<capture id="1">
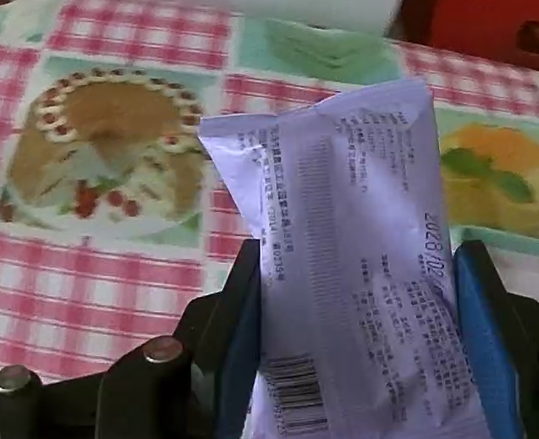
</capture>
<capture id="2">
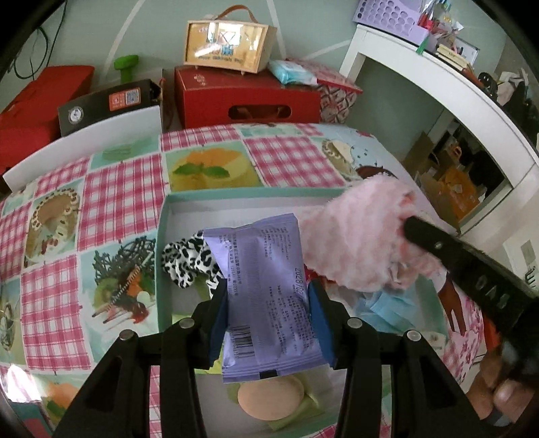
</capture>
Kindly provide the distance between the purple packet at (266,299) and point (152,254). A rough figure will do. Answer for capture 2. Roughly 0.13 metres in a straight line.
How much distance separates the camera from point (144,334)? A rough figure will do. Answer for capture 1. Maybe 0.23 metres.
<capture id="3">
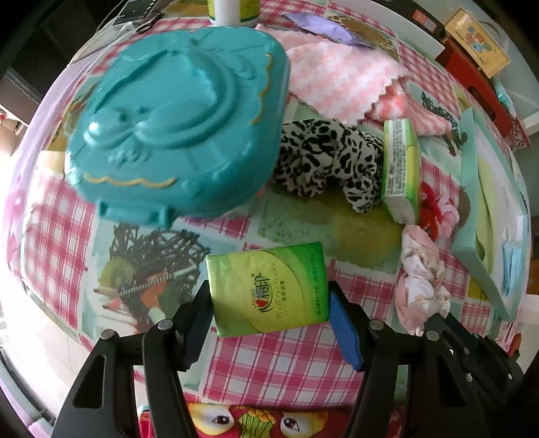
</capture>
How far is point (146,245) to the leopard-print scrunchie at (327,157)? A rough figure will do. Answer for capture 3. Around 0.13 metres.
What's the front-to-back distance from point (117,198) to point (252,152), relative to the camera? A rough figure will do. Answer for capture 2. Estimated 0.08 metres.
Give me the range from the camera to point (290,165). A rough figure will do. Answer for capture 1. 0.12 metres or so.
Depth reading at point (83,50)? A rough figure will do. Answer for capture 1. I'd estimate 0.30 metres.
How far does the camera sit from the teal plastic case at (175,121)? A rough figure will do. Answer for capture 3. 0.04 metres from the camera.
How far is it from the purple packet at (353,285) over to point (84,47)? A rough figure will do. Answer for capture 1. It comes to 0.27 metres.
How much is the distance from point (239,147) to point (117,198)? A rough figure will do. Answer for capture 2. Close to 0.18 metres.
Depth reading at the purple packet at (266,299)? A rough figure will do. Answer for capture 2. Somewhere near 0.11 metres.
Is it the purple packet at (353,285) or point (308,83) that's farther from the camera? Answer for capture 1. That's point (308,83).
